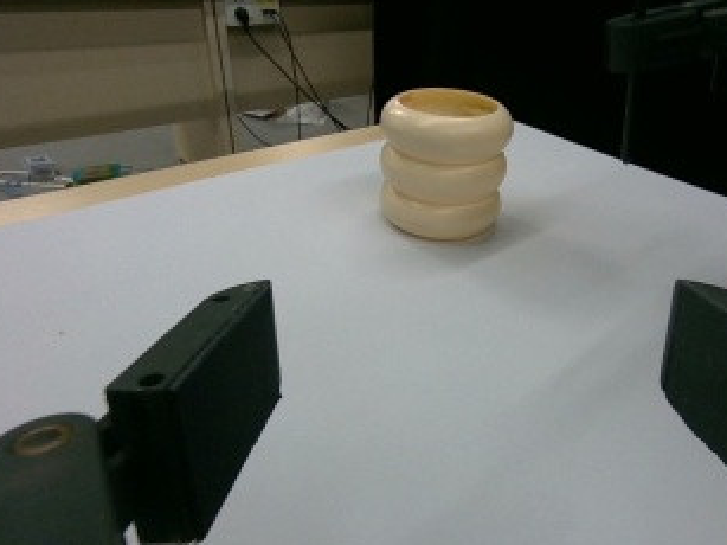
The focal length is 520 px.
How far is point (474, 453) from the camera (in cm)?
25.0
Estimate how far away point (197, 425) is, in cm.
6.9
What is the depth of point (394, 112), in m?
0.377
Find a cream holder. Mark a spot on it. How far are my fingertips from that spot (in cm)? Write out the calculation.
Where the fingertips would meet: pixel (474, 306), depth ~ 11.4 cm
Cream holder: pixel (446, 124), depth ~ 36.2 cm
Ahead = object depth - fingertip depth = 36.2 - 11.4 = 24.8 cm
Right of the fingertips ~ 0.1 cm
Down from the fingertips ~ -11.2 cm
Straight-line distance = sqrt(ahead**2 + right**2 + down**2) = sqrt(24.8**2 + 0.1**2 + (-11.2)**2) = 27.2 cm
